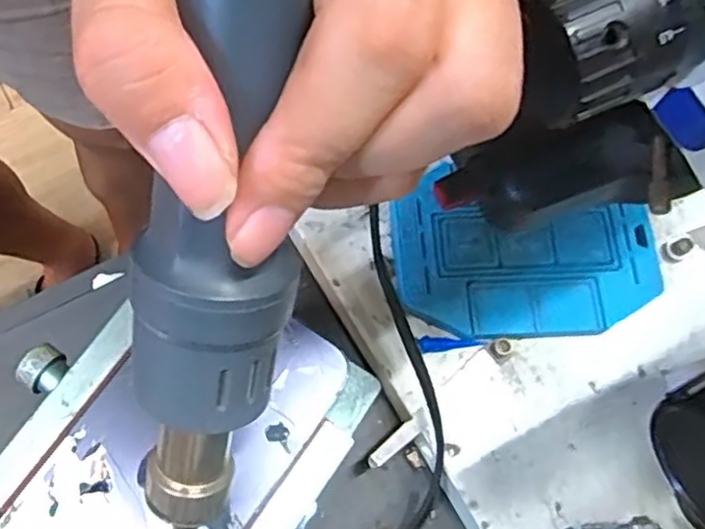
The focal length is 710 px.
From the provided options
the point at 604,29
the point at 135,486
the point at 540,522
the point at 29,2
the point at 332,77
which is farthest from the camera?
the point at 29,2

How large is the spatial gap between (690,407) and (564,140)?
0.328 feet

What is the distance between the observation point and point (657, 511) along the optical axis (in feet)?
1.035

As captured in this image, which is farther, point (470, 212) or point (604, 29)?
point (470, 212)

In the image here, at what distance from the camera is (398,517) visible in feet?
1.077

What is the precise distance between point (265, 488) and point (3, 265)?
1007 millimetres

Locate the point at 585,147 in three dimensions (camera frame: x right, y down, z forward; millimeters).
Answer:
(76, -38, 250)

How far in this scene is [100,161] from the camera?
2.633 feet

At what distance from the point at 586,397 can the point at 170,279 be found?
23.3cm

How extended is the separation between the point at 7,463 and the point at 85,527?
0.039 metres

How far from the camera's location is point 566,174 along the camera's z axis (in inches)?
9.79

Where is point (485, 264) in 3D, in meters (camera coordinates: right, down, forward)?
(0.060, 0.001, 0.339)

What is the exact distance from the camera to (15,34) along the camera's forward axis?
56.0 cm

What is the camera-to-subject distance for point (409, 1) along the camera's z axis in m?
0.125

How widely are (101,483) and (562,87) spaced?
20.6cm

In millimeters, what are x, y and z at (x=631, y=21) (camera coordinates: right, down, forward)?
(54, -47, 149)

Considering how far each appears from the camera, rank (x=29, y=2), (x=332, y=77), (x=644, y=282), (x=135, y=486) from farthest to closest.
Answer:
(x=29, y=2) > (x=644, y=282) > (x=135, y=486) > (x=332, y=77)

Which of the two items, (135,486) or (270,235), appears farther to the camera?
(135,486)

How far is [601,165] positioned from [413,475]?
166 millimetres

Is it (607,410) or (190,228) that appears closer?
(190,228)

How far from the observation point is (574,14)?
5.84 inches

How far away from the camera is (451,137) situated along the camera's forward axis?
0.462 feet

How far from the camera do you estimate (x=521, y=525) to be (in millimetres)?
309
